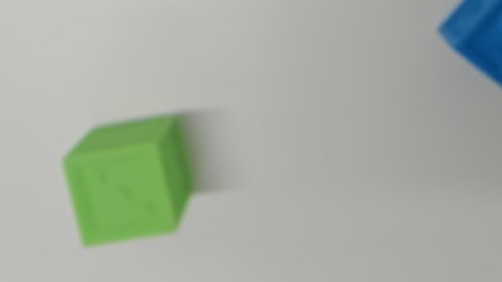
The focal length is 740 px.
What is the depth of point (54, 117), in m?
0.46
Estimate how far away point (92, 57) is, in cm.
45.3
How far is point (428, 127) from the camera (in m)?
0.45
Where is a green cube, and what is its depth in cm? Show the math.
Position in the image: (128, 175)
Opposite edges: (70, 191), (189, 169)
Span in pixels = sqrt((189 - 70)^2 + (191 - 169)^2) = 121 px
Actual span: about 7.4 cm
Depth = focal length * actual span / span in pixels = 740 * 7.4 / 121 = 45.3 cm
